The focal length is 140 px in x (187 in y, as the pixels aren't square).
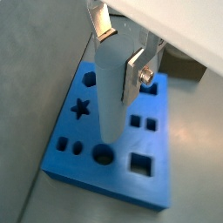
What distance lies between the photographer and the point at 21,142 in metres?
0.278

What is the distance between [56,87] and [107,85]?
0.274 metres

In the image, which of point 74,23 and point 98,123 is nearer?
point 98,123

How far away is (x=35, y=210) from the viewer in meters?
0.264

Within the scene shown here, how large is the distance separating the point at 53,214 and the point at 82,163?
0.096 metres

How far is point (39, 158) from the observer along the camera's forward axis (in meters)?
0.300

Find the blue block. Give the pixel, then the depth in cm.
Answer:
(109, 157), 29.5 cm

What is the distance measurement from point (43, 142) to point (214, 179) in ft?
1.214

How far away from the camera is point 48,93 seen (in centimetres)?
34.1

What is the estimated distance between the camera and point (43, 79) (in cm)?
33.7

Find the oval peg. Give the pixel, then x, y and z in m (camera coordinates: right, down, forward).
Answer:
(111, 91), at (0.003, -0.015, 0.133)

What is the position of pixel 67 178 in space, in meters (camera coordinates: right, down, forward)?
(-0.075, 0.089, 0.245)

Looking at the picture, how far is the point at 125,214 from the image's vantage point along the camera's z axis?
0.255 meters

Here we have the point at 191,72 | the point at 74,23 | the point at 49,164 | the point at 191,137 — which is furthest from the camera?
the point at 74,23

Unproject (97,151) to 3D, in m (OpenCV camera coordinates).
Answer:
(-0.023, 0.062, 0.286)

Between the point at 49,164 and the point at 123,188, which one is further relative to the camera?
the point at 49,164

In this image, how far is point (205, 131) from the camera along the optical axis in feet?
1.051

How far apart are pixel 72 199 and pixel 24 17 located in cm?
33.6

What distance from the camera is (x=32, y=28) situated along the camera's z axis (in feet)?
1.110
